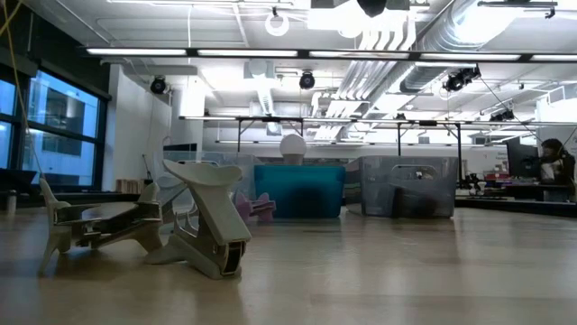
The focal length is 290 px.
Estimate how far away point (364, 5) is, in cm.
40.8
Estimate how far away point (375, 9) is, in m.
0.39
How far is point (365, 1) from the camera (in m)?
0.41
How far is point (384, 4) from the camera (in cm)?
39.1
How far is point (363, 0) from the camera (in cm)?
40.7
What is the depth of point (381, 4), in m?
0.38
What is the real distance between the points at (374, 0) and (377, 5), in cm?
1.2
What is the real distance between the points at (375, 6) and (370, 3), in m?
0.01
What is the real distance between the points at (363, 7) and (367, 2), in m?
0.008
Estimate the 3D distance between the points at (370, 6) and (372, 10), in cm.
0.9
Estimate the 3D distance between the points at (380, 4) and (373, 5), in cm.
0.9
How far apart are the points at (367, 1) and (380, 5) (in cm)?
2.8
